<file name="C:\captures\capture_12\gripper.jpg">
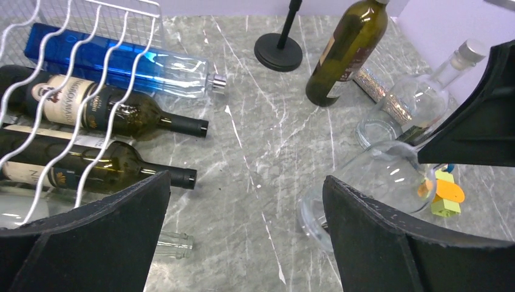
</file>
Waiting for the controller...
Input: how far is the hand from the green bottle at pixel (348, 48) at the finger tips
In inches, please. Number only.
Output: 14.9
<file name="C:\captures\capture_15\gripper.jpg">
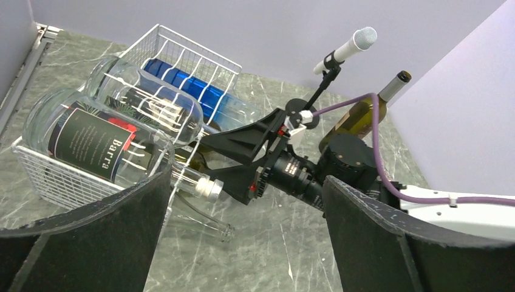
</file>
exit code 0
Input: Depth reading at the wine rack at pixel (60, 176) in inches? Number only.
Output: 13.2
